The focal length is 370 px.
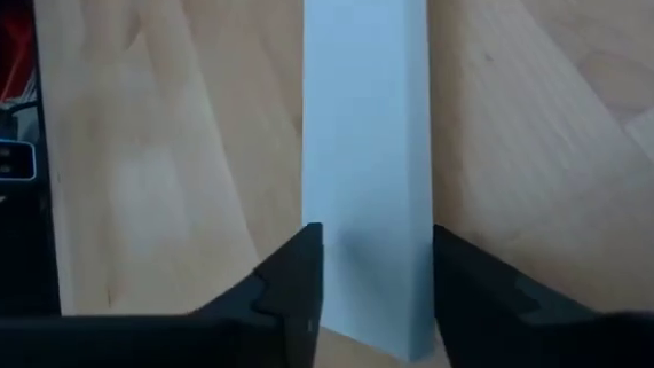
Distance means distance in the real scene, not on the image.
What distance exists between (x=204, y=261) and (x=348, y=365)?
0.278 ft

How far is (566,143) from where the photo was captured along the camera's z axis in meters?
0.088

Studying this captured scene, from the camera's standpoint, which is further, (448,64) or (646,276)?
(448,64)

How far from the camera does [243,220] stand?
15.9 centimetres

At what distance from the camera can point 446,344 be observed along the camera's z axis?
0.293 feet

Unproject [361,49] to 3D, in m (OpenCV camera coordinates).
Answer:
(0.011, -0.041, 0.112)

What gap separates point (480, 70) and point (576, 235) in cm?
4.9

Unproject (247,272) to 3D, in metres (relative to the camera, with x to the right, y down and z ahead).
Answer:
(-0.033, 0.037, 0.156)

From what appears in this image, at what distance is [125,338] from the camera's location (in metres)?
0.036

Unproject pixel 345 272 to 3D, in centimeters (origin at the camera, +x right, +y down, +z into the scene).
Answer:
(0.6, 2.7, 11.3)

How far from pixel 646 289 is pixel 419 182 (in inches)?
2.14

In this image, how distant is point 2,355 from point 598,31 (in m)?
0.119

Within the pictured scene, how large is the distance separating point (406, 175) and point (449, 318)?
0.036 meters

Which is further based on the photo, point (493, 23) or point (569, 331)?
point (493, 23)

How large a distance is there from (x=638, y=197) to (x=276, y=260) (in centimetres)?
8.1

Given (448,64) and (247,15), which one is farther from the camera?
(247,15)

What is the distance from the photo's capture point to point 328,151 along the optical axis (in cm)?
12.1

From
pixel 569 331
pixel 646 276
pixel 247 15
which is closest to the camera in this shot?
pixel 569 331

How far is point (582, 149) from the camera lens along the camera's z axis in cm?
8.6

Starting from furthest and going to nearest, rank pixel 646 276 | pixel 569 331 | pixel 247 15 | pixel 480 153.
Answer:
pixel 247 15
pixel 480 153
pixel 646 276
pixel 569 331

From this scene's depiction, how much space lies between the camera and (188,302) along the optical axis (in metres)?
0.182

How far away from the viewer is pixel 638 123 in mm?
79

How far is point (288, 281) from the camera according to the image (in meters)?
0.071
